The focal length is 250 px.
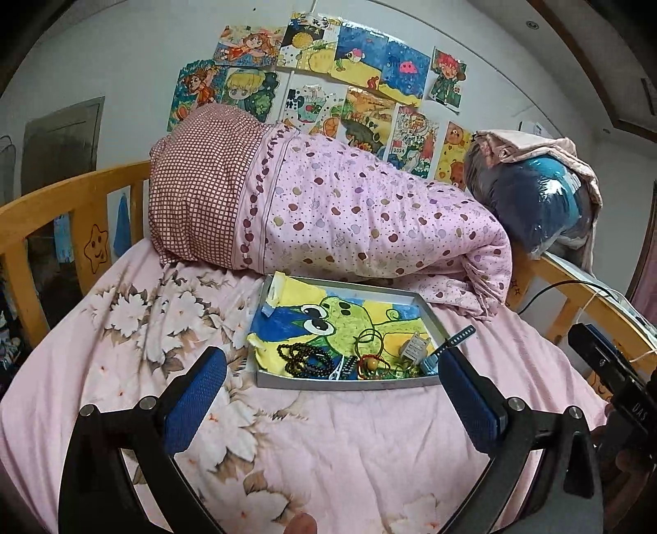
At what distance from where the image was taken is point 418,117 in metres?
1.055

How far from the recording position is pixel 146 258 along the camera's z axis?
1.477ft

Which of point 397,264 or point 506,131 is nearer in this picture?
point 397,264

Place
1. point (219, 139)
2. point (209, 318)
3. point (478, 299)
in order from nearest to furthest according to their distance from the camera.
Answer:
point (209, 318) < point (219, 139) < point (478, 299)

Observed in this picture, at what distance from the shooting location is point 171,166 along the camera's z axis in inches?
17.06

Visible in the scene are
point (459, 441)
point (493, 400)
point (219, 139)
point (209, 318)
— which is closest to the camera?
point (493, 400)

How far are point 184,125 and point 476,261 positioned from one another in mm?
807

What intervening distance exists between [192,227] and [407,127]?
1.133 m

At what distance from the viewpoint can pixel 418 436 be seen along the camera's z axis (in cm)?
27.2

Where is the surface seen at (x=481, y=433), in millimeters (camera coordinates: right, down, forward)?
(50, 52, 61)

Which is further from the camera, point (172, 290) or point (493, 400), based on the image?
point (172, 290)

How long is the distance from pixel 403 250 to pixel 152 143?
3.971 ft

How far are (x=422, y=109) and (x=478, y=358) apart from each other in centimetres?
121.7

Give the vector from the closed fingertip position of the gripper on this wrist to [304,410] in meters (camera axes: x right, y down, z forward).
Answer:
(-0.031, 0.133, 0.153)

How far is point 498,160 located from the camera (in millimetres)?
587

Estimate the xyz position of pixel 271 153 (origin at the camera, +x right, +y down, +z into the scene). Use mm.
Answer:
(-129, -272, 501)

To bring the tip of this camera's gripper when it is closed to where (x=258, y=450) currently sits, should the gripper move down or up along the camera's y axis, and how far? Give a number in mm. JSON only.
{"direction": "down", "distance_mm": 154}

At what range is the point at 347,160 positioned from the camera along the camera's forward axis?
22.07 inches

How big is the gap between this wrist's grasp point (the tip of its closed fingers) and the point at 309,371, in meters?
0.238

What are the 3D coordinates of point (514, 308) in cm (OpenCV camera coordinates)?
(55.6, 9.5, 60.6)

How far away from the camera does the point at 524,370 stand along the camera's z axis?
0.387 metres

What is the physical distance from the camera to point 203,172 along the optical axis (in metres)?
0.440

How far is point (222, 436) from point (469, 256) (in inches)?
24.51

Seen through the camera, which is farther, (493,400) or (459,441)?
(459,441)

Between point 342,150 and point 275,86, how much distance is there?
663 millimetres

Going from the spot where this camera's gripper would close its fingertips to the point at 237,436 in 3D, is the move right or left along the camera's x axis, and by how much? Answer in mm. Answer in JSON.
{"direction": "left", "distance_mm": 103}

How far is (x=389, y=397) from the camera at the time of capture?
331 mm
